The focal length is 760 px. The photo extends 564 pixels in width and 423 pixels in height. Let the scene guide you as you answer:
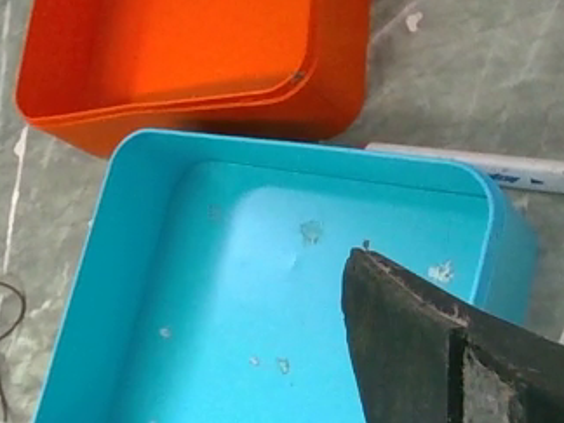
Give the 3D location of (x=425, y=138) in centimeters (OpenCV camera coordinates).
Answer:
(6.3, -3.3, 35.5)

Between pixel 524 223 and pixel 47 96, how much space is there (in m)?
0.267

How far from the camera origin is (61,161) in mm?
460

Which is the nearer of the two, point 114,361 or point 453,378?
point 453,378

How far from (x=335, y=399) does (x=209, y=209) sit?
0.116 m

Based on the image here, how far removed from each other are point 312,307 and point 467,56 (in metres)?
0.133

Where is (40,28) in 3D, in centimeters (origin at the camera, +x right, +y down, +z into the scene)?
(-14.1, -10.7, 42.2)

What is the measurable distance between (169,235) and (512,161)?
0.175m

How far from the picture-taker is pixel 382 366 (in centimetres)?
12.9

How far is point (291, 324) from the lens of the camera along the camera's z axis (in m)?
0.360

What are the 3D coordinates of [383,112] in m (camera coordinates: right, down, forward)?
(0.046, -0.047, 0.368)

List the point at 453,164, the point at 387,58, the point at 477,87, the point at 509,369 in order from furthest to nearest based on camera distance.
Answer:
1. the point at 387,58
2. the point at 477,87
3. the point at 453,164
4. the point at 509,369

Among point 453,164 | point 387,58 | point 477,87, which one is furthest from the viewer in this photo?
point 387,58

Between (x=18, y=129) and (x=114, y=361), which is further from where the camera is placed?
(x=18, y=129)

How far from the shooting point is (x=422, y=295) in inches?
4.58

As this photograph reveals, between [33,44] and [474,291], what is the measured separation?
11.09 inches

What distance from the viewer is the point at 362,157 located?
12.07 inches

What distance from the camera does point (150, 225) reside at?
15.58 inches

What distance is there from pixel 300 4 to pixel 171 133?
10.9 cm

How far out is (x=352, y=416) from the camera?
33.6 centimetres

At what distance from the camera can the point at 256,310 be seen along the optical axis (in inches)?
14.55

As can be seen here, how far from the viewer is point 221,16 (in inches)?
16.69
